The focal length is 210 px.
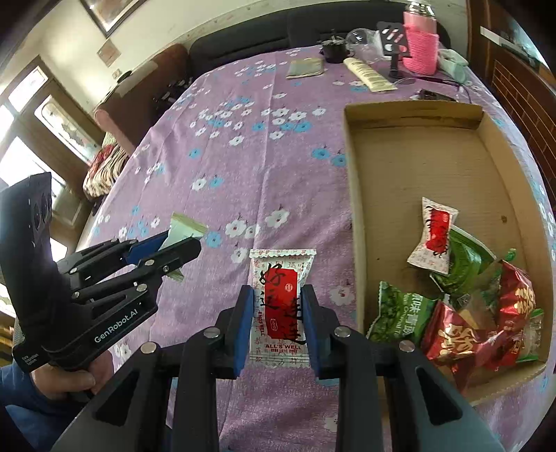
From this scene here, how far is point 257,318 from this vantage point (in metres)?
0.12

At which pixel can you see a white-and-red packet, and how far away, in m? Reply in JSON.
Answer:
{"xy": [282, 302], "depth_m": 0.115}

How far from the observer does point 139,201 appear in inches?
13.50

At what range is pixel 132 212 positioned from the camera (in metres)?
0.34

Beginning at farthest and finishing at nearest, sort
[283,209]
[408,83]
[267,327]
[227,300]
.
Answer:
[408,83] > [283,209] > [227,300] > [267,327]

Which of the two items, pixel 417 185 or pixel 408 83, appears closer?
pixel 417 185

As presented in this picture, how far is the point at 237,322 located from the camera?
0.282 feet

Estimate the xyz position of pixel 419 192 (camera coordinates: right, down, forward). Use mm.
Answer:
(142, -43, 177)

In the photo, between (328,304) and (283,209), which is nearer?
(328,304)

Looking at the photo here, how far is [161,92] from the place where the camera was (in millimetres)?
1117

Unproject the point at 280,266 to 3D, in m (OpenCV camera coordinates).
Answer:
(0.002, 0.018, 0.121)

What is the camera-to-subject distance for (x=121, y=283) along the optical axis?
0.348 ft

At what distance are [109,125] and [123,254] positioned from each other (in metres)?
1.47

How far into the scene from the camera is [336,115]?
0.913ft

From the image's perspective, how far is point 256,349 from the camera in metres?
0.12

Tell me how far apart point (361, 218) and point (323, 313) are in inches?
4.66

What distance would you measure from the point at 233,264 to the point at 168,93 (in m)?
1.51

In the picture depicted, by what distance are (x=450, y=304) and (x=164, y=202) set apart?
38.6cm
